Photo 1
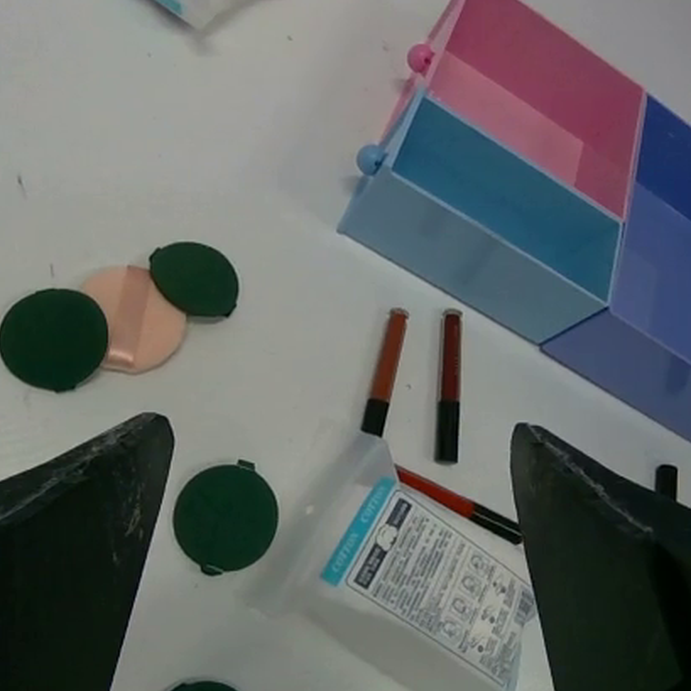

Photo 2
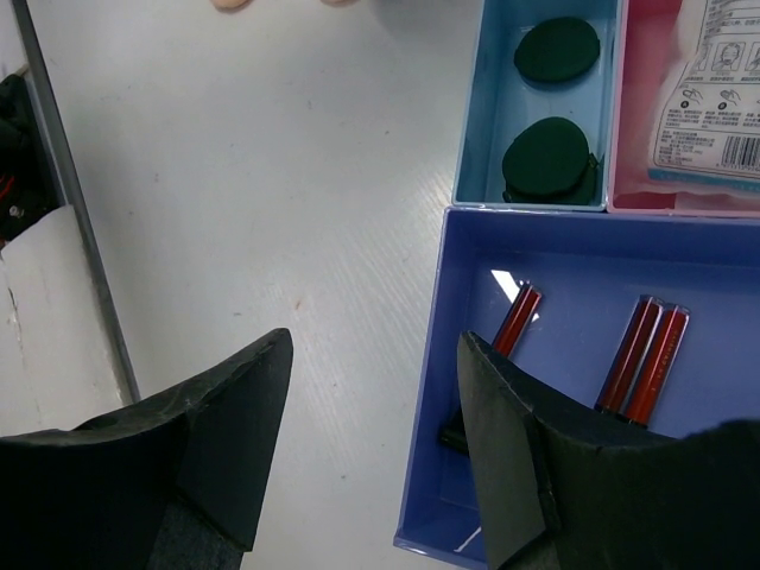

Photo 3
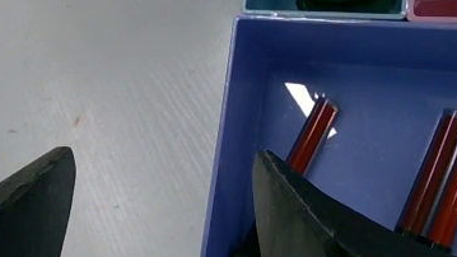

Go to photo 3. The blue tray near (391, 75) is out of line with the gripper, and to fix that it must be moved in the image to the left.
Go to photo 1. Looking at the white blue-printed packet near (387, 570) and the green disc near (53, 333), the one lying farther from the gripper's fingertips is the green disc.
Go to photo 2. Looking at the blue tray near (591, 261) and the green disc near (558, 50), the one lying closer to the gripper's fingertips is the blue tray.
